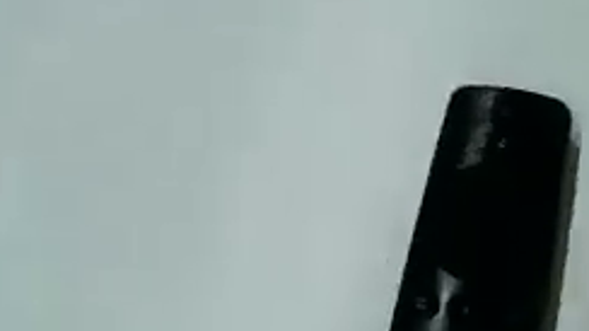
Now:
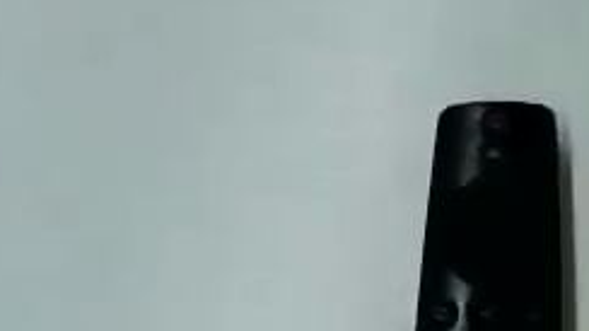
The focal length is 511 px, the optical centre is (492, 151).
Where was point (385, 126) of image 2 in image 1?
out of view
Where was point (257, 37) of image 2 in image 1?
out of view
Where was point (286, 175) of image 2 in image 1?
out of view
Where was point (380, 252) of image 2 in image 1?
out of view
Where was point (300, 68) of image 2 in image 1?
out of view
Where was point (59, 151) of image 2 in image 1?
out of view
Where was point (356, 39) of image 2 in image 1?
out of view
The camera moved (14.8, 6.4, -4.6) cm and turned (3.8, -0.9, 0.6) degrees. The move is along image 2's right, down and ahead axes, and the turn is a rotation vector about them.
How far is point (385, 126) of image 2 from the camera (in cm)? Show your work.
In image 1: out of view, so can't triangulate
Depth by eye ≈ 17.7 cm
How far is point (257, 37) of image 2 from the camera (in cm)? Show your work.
In image 1: out of view, so can't triangulate
Depth by eye ≈ 20.3 cm
